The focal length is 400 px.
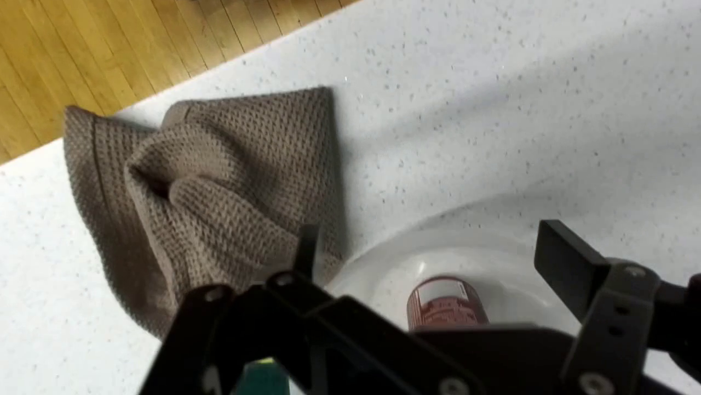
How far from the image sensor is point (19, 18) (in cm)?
111.5

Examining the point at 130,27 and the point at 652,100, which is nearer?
the point at 652,100

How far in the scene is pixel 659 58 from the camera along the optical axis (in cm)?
25.0

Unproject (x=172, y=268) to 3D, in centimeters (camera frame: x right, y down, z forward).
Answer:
(-11.5, 4.4, 25.4)

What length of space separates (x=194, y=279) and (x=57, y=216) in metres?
0.144

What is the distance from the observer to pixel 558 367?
3.24 inches

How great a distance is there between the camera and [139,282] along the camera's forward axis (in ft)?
0.916

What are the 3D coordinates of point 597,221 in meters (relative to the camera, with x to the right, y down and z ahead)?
(0.172, 0.016, 0.284)

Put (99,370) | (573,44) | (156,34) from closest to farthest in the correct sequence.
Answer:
(573,44), (99,370), (156,34)

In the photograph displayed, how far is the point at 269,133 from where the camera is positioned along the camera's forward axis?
0.846 feet

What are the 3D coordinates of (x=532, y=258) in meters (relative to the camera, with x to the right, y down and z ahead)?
(0.130, 0.044, 0.293)

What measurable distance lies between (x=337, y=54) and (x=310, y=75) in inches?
0.87

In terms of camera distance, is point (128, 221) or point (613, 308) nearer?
point (613, 308)

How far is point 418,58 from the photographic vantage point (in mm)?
258

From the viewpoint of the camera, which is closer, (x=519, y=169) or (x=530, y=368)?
(x=530, y=368)

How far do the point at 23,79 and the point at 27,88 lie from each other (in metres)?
0.024

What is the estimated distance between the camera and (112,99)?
1.160 m

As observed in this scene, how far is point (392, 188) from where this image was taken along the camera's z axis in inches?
11.23

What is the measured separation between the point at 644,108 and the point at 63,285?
44.9 centimetres

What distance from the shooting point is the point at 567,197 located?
28.0 centimetres

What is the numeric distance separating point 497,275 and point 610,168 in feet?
0.348

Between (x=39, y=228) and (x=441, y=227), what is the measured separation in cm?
31.0

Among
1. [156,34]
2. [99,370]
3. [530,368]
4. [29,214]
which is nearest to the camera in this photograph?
[530,368]
